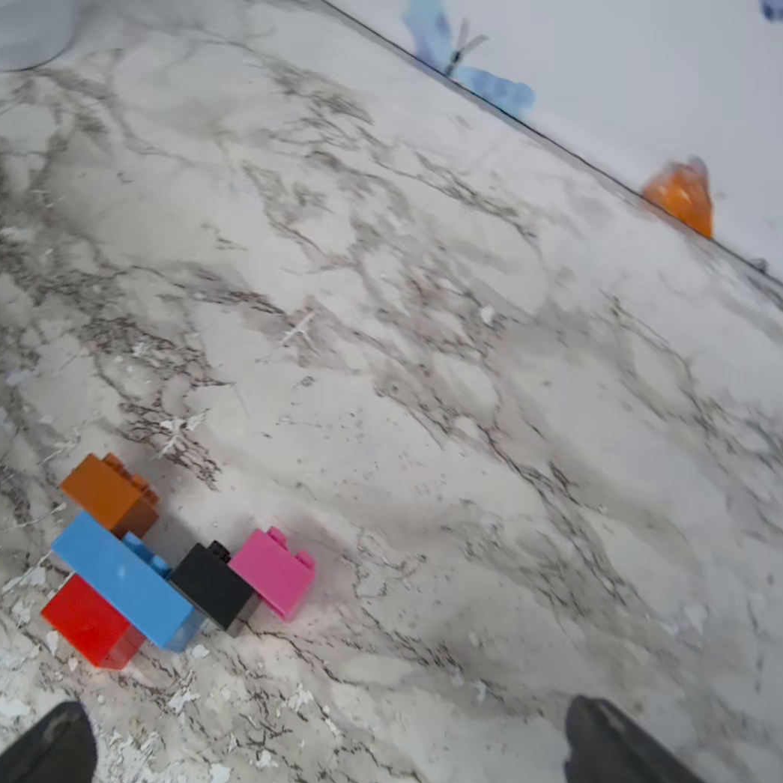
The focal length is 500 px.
Is the gripper's aim off the pink brick at (277, 572) by no more than 4 cm? True or false? False
Along the approach axis only, how far from the fingertips to the orange brick at (112, 494)? 12.3 cm
I need to center on the orange brick at (112, 494). Shift left or right? Left
how far forward along the gripper's pointing direction is the pink brick at (277, 572) relative to the finger tips 10.2 cm
